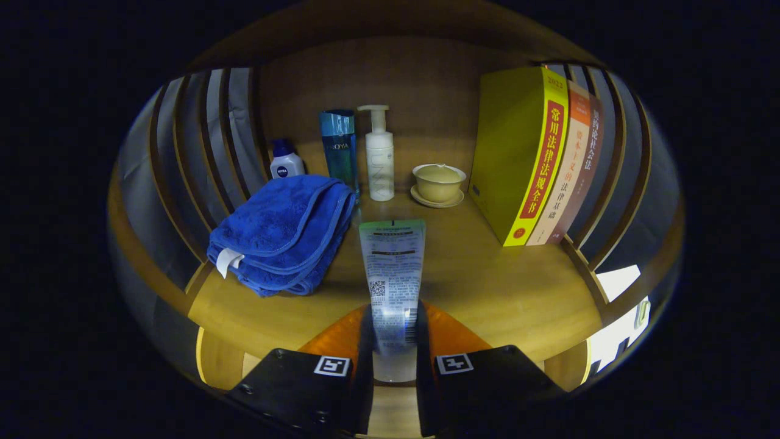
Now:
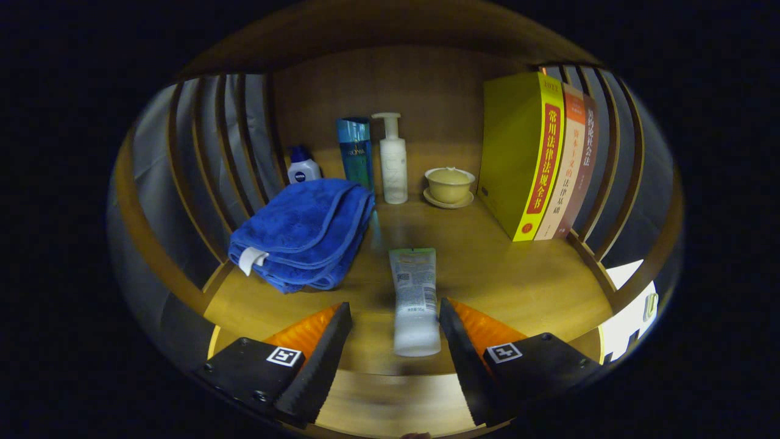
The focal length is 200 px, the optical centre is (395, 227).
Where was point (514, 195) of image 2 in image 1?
[507, 196]
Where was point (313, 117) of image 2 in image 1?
[298, 110]
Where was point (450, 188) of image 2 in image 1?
[439, 187]
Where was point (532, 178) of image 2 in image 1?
[528, 180]
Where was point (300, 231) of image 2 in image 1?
[274, 233]
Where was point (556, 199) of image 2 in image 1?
[552, 204]
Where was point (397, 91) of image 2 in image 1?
[386, 82]
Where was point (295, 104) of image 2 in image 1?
[281, 96]
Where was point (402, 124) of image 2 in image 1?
[390, 117]
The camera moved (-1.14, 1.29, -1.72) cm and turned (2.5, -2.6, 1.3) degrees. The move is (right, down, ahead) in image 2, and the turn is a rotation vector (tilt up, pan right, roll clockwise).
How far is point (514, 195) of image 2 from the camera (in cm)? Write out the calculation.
Same point in image 1: (507, 196)
Lens distortion: too large to triangulate
Depth ~ 24.5 cm
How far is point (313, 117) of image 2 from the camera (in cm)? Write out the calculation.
Same point in image 1: (298, 110)
Lens distortion: too large to triangulate
Depth ~ 29.8 cm
